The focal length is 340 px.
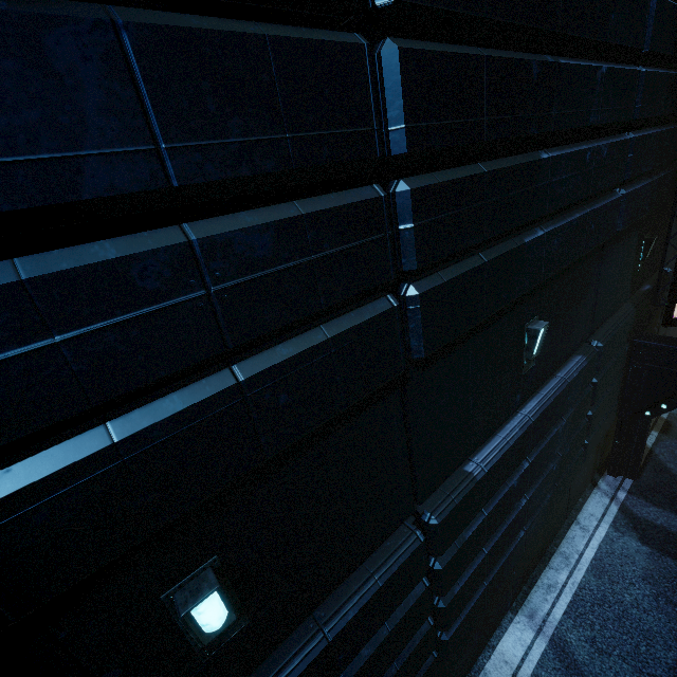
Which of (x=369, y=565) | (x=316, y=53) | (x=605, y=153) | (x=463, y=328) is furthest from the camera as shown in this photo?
(x=605, y=153)

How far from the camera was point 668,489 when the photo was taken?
10352 millimetres

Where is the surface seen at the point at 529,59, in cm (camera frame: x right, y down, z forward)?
(196, -286, 347)

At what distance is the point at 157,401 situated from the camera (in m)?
2.02

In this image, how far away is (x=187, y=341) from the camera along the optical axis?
1978 mm

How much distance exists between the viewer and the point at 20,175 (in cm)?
141

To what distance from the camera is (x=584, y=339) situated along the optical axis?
7.31 m

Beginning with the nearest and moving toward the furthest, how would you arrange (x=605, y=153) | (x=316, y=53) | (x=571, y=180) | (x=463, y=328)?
1. (x=316, y=53)
2. (x=463, y=328)
3. (x=571, y=180)
4. (x=605, y=153)

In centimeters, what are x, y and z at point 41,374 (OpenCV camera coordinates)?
(-140, 17, 160)

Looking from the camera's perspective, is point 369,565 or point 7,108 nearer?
point 7,108

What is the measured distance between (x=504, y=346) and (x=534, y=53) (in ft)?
11.7

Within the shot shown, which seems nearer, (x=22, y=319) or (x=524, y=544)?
(x=22, y=319)

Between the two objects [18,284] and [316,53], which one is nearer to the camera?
[18,284]

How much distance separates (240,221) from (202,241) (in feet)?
0.91

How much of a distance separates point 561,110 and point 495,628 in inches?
406

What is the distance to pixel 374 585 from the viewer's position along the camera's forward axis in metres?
3.89

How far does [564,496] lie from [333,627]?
849 centimetres

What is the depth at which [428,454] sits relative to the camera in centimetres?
434

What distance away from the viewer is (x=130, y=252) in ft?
5.63

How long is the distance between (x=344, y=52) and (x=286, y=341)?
76.5 inches

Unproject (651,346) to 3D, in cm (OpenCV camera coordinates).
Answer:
(825, 21, 894)

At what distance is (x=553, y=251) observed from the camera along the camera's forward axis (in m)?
4.85

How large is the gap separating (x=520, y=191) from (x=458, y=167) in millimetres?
1164
